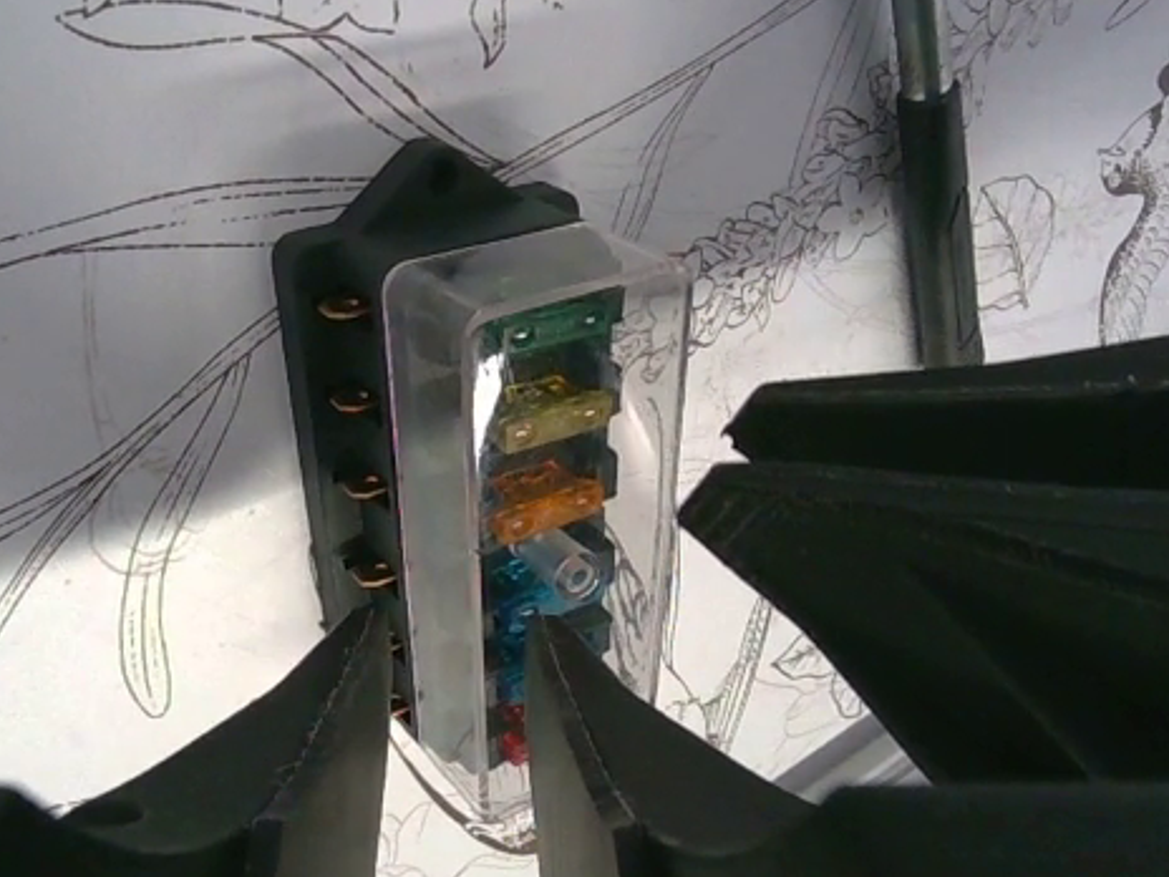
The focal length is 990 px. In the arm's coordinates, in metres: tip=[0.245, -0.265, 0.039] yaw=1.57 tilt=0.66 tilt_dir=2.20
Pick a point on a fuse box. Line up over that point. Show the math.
Fuse box: at (490, 459)
Going straight down, the gripper lands at: (381, 590)
Error right in the image ≈ 0.011 m
Error up in the image ≈ 0.027 m
Image right, in the arm's axes = (cos(yaw), sin(yaw)) = (cos(1.57), sin(1.57)) = (0.001, 1.000)
Image up, in the arm's axes = (-sin(yaw), cos(yaw)) = (-1.000, 0.001)
Move = error right × image right + error up × image up = 0.011 × (0.001, 1.000) + 0.027 × (-1.000, 0.001) = (-0.027, 0.011) m
Goal = tip + move = (0.245, -0.265) + (-0.027, 0.011) = (0.218, -0.254) m
Distance to move = √((-0.027)² + 0.011²) = 0.029 m
Lined up before moving (within 0.02 m)? 0.029 ≥ 0.02, so no
